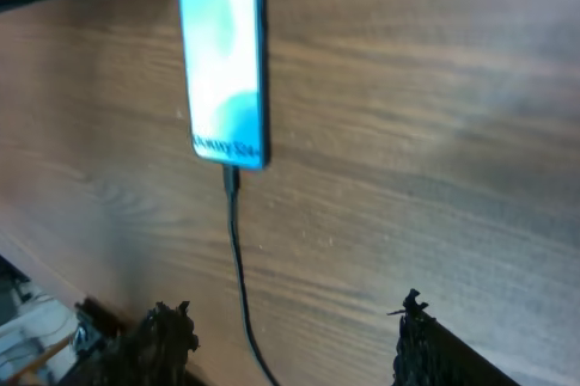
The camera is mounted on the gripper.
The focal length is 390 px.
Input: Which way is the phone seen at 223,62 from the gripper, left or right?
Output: left
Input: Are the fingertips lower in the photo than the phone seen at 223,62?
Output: yes
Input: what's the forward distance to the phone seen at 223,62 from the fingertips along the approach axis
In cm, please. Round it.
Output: 21
